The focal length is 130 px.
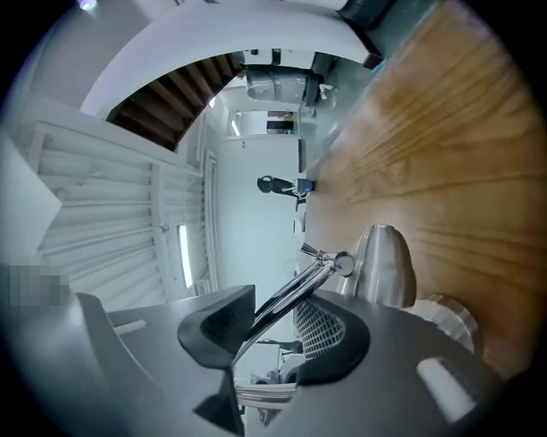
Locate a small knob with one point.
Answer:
[342, 263]

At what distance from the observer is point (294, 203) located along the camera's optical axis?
2.890m

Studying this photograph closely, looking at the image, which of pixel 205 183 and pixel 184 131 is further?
pixel 205 183

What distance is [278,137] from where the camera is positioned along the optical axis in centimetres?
274.0

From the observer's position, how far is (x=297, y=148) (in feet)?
9.056

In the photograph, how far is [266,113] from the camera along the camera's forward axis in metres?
3.606

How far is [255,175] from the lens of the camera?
2.845 meters

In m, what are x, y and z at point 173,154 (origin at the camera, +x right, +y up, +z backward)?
(-1.568, 1.019, -1.577)

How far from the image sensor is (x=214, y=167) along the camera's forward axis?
2.780 m

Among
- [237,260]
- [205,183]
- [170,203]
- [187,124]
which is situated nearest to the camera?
[187,124]

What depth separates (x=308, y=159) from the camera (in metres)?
2.338

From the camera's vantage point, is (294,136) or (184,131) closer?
(184,131)

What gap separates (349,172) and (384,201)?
14.0cm

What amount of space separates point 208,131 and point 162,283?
3.218 m

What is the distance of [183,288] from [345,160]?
3.110m

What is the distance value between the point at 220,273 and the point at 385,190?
3598 mm

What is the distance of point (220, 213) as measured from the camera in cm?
294.7

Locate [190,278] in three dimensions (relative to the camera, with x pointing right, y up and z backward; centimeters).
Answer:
(-146.4, -101.2, -191.1)
